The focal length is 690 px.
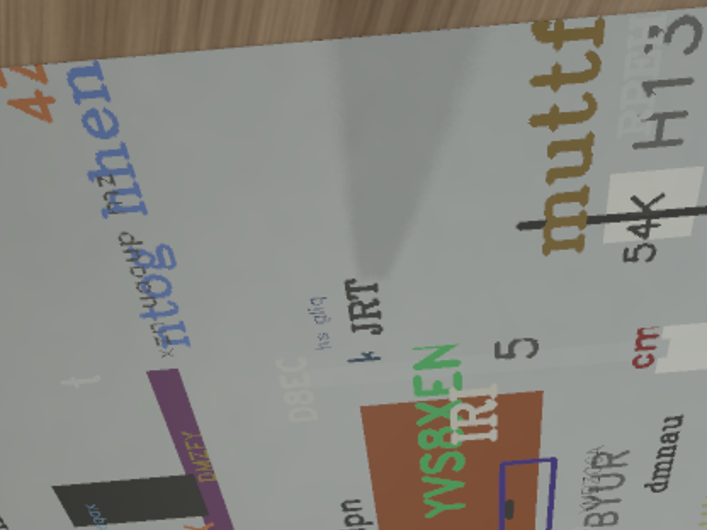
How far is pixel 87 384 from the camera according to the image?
16.0 cm

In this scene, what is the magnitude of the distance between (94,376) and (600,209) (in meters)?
0.115

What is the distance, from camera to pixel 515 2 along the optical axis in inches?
4.36

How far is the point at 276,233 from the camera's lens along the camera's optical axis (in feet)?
0.448

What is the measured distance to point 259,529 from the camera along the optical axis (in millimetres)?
191

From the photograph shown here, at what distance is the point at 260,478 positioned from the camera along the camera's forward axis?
0.179 meters

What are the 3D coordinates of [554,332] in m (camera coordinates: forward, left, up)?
(0.150, -0.045, -0.015)

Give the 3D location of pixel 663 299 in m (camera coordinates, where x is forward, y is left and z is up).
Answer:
(0.145, -0.067, -0.008)

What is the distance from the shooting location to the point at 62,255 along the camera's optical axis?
0.140 m

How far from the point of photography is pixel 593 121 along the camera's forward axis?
0.122m

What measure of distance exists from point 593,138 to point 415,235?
39 mm

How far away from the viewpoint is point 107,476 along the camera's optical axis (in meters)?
0.178

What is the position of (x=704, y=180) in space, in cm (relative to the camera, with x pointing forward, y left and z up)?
(12.8, -6.8, 1.6)

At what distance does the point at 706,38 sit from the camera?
113 millimetres
